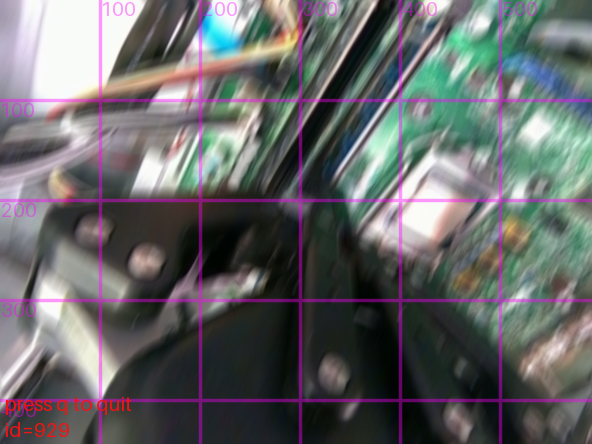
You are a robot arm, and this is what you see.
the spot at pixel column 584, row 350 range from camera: 21.5 centimeters
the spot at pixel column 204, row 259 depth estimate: 10.5 centimeters
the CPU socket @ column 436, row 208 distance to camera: 18.1 centimeters
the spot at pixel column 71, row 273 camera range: 7.0 centimeters
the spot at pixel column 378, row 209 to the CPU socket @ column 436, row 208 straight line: 2.8 centimeters
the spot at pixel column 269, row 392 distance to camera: 6.4 centimeters
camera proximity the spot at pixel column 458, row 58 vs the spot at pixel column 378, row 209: the spot at pixel column 458, row 58
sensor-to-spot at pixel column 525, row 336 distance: 23.1 centimeters
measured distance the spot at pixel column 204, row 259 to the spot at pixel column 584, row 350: 23.5 centimeters
